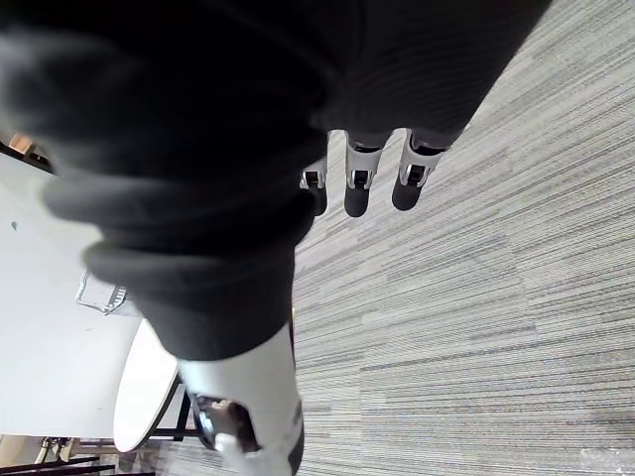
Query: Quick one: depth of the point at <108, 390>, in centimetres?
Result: Somewhere near 132.4 cm.
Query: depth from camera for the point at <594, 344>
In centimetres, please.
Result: Approximately 43.8 cm.
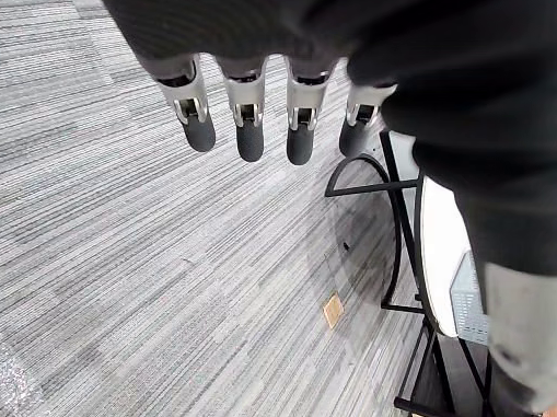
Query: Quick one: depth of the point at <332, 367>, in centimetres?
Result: Somewhere near 97.0 cm.
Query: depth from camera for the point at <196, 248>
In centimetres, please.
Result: Approximately 68.5 cm.
